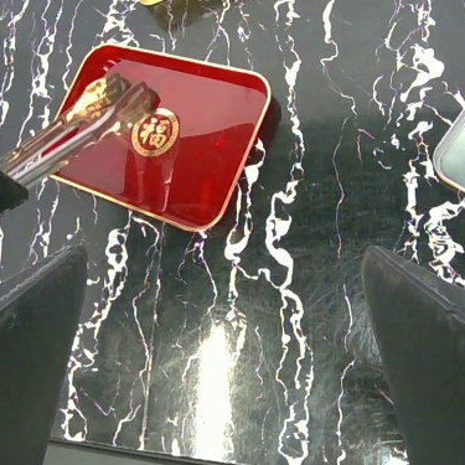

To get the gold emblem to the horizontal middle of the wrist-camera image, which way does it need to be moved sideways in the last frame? Right.
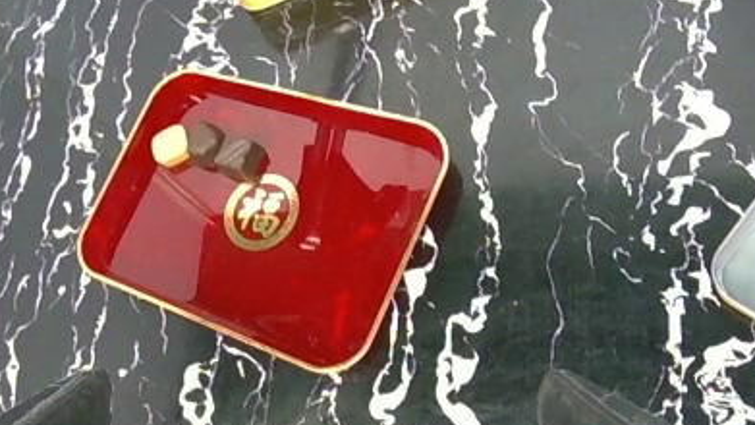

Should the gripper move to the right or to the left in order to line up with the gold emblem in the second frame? Left.
